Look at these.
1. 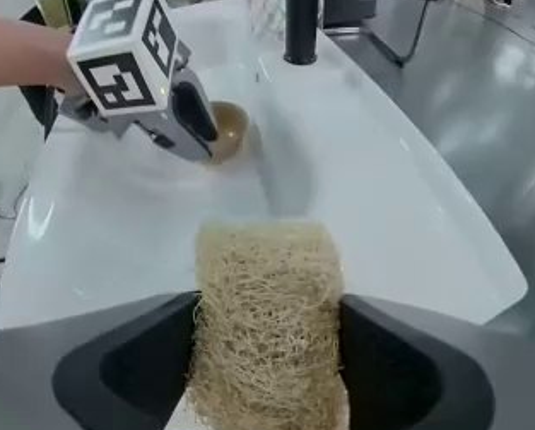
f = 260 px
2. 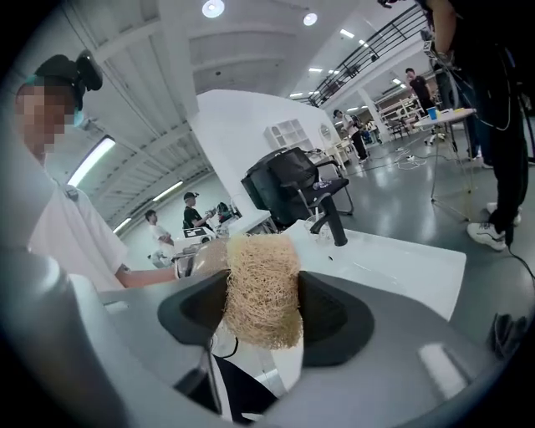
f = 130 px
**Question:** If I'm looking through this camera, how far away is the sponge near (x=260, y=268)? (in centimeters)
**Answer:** 8.8 cm

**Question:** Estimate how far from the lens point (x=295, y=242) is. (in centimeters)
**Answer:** 56.2 cm

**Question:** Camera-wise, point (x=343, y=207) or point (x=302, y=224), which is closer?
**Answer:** Point (x=302, y=224)

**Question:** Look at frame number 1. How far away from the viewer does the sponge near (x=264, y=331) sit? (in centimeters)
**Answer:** 8.9 cm

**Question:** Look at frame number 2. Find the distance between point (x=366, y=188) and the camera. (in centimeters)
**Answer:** 168.6 cm

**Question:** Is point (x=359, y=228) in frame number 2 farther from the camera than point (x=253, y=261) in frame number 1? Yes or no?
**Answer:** Yes

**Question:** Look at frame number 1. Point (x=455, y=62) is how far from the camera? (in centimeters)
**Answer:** 116.0 cm

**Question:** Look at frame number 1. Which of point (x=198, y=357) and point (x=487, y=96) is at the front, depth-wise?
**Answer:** Point (x=198, y=357)

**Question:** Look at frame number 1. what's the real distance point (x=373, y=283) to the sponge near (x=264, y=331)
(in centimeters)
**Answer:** 10.9 cm

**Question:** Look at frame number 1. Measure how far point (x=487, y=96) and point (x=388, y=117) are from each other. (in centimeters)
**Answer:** 137.5 cm

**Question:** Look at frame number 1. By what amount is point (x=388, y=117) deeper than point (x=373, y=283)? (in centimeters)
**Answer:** 6.8 cm

